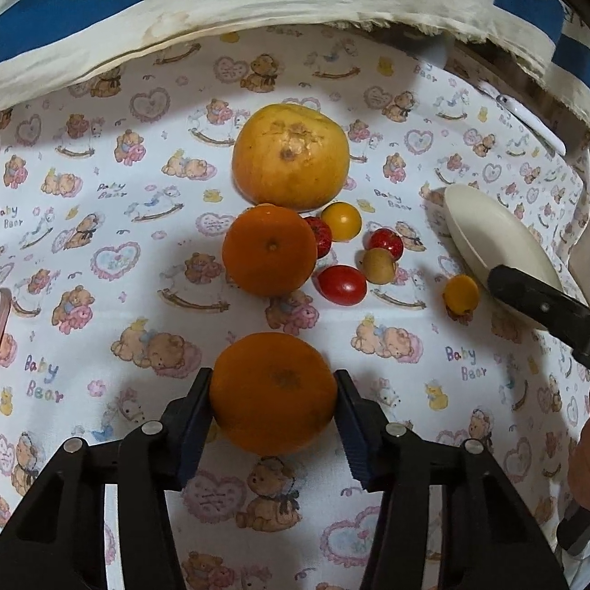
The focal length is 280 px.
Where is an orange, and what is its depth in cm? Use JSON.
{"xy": [273, 392], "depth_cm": 9.0}
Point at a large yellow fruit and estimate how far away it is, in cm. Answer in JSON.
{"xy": [291, 156], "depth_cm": 15.4}
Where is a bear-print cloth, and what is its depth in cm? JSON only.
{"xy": [102, 218], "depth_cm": 18.3}
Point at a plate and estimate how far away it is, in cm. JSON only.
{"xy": [488, 236], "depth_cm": 23.6}
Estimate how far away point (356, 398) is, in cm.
9.3
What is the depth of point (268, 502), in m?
0.101
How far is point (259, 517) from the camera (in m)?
0.096
